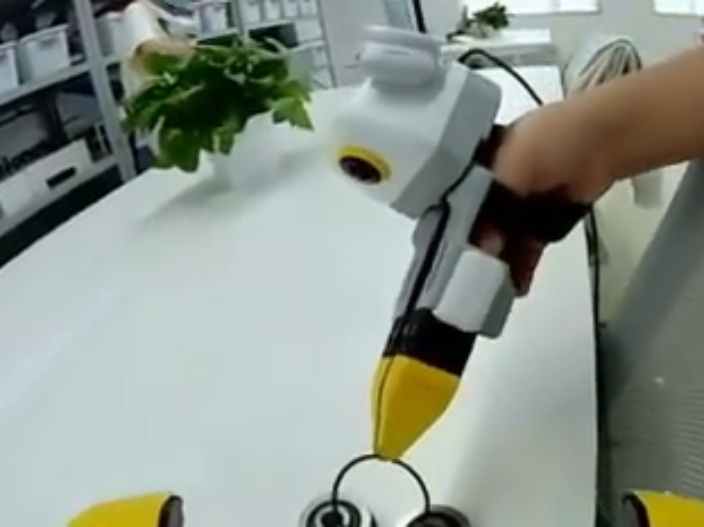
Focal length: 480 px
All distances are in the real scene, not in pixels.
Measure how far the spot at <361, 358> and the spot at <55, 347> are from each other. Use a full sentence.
The spot at <55, 347> lies at a distance from the spot at <361, 358> of about 40.7 centimeters.

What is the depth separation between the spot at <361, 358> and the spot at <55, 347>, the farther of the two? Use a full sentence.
From the camera, the spot at <55, 347> is more distant than the spot at <361, 358> by 13.6 centimeters.

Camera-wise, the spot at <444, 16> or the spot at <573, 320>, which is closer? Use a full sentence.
Out of the spot at <444, 16> and the spot at <573, 320>, closest to the camera is the spot at <573, 320>.

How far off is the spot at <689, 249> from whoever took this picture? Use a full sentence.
The range from the camera to the spot at <689, 249> is 25.4 centimeters.

